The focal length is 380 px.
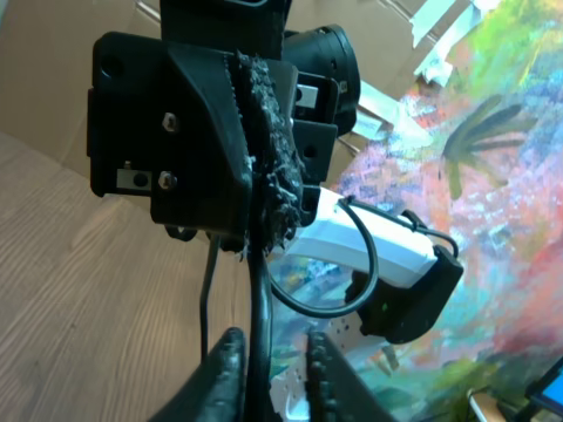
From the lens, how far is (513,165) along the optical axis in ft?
3.423

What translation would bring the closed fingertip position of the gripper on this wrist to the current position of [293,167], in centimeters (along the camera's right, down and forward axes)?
(0.4, -4.6, 1.0)

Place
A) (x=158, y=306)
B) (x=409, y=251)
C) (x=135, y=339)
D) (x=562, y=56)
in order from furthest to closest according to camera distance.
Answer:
(x=562, y=56) → (x=158, y=306) → (x=135, y=339) → (x=409, y=251)

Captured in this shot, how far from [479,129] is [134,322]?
3.056 ft

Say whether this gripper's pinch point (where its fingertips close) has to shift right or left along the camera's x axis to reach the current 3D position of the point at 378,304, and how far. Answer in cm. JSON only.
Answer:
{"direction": "right", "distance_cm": 10.9}

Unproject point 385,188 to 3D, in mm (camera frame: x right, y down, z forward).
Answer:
(283, -63, 1043)

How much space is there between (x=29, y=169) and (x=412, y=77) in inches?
35.44

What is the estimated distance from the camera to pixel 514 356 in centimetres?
141.4

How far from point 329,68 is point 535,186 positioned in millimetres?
1095

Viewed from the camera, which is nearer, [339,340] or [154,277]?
[339,340]

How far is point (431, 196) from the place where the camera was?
42.01 inches

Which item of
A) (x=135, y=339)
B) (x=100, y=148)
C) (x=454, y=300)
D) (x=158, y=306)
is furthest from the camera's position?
(x=454, y=300)

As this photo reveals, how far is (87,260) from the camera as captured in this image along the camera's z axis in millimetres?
742

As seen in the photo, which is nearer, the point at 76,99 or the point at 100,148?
the point at 100,148

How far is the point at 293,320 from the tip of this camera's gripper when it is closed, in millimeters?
1204

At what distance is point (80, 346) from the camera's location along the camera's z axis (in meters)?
0.600

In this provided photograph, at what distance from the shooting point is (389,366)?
1.393 metres

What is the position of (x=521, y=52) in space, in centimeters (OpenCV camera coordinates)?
(56.9, -37.7, 89.6)

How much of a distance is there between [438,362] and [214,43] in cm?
152.7

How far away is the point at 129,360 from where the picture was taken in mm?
632

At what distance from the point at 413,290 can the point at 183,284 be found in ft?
1.946

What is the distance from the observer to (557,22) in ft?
2.855

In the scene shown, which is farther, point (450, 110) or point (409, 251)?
point (450, 110)

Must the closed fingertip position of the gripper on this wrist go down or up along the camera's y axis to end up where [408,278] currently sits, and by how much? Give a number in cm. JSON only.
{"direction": "down", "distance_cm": 3.6}

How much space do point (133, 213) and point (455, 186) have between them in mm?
866

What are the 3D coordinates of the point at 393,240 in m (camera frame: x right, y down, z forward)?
(0.106, 0.028, 0.363)

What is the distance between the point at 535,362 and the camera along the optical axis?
1.437 meters
